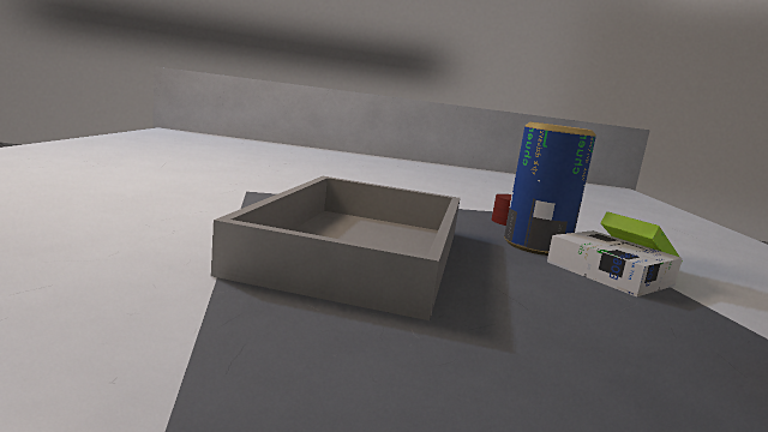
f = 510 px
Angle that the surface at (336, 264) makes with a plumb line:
0°
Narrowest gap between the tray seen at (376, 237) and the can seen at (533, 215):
51 mm
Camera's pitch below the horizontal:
13°
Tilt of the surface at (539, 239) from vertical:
0°
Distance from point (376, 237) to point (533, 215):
151 mm
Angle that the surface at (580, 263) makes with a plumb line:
0°
